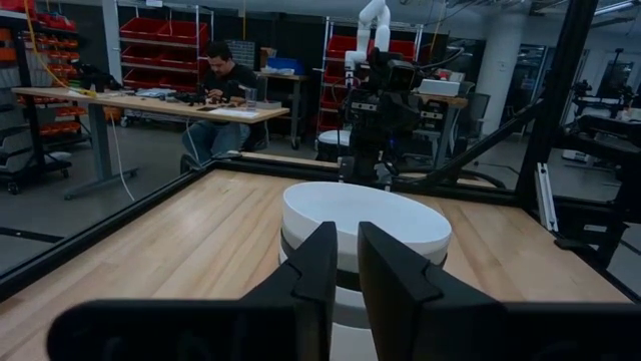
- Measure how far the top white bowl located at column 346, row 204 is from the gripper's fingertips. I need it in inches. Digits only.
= 7.1
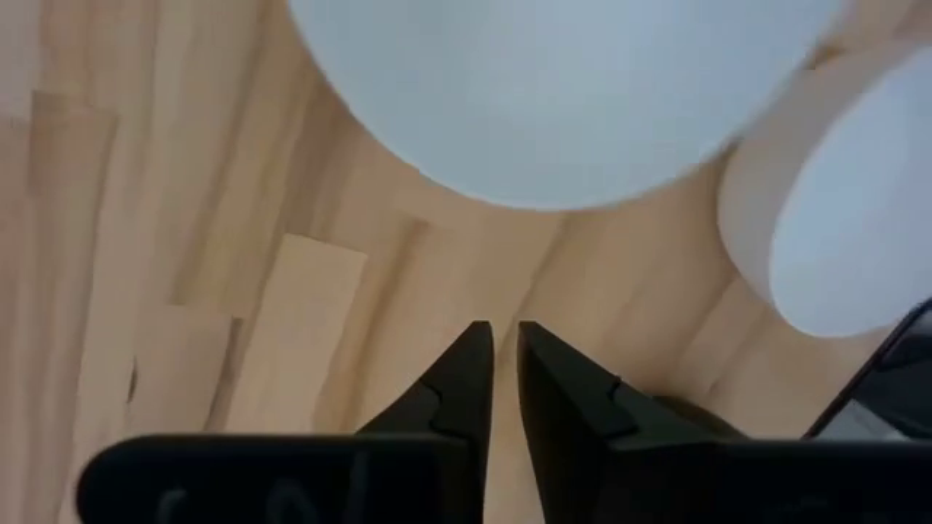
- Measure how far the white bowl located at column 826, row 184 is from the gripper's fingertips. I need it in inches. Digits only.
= 10.8
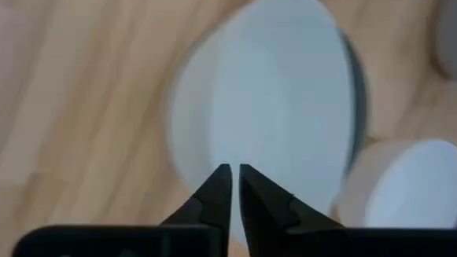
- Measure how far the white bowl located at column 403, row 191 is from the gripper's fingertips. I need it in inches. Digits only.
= 13.7
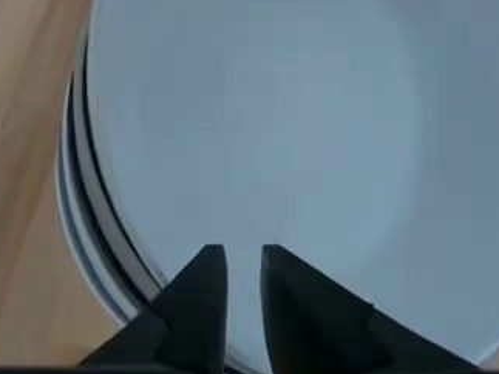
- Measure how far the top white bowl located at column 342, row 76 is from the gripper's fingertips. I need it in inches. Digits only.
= 3.3
